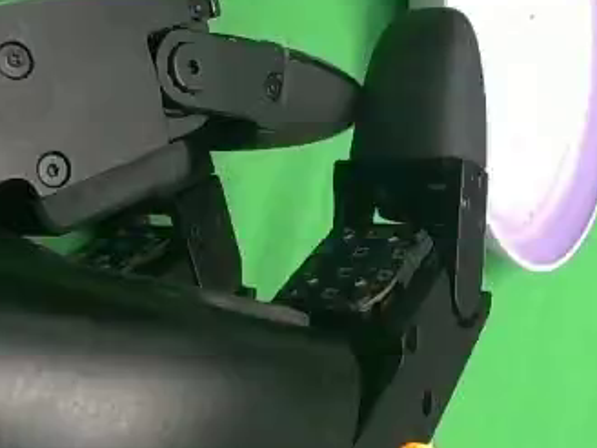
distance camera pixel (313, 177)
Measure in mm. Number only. 238
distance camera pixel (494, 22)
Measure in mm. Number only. 305
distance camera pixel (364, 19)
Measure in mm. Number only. 247
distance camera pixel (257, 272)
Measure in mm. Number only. 227
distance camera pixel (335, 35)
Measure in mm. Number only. 237
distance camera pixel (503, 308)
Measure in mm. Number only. 357
